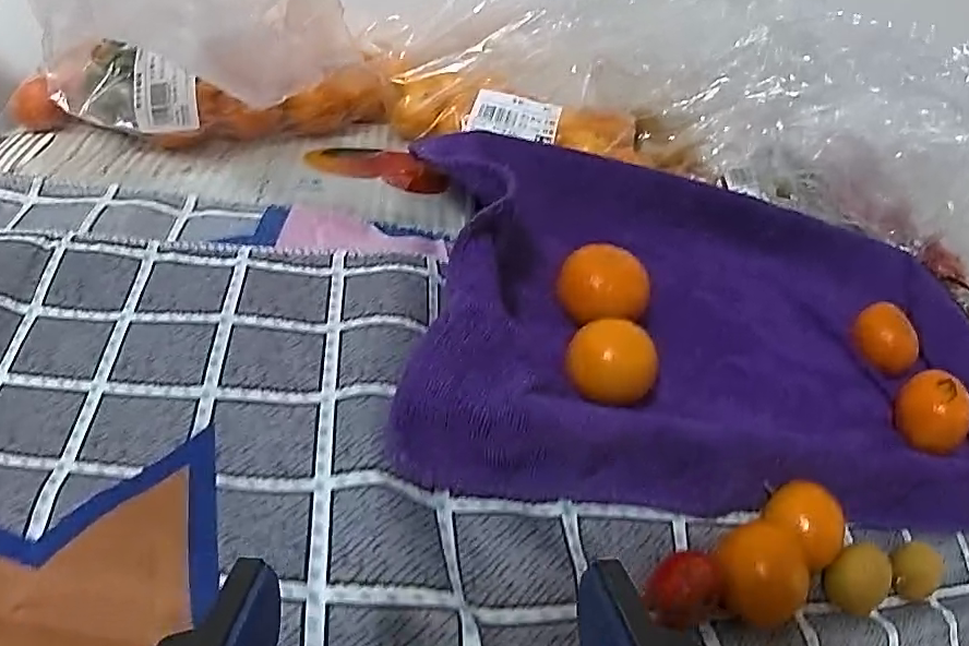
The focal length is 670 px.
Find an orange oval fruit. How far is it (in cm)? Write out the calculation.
Location: (612, 357)
Endpoints: (565, 362), (657, 362)
Size in the image = 657 − 565 = 92 px
True size ≈ 3.5 cm
Depth = focal length × true size ÷ size in the image = 670 × 3.5 ÷ 92 = 25.5 cm
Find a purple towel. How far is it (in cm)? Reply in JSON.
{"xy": [764, 396], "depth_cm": 27.9}
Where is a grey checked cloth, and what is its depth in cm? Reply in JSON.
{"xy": [24, 342], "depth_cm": 22.7}
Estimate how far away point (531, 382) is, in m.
0.206
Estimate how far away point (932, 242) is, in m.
0.425
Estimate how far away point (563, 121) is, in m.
0.380
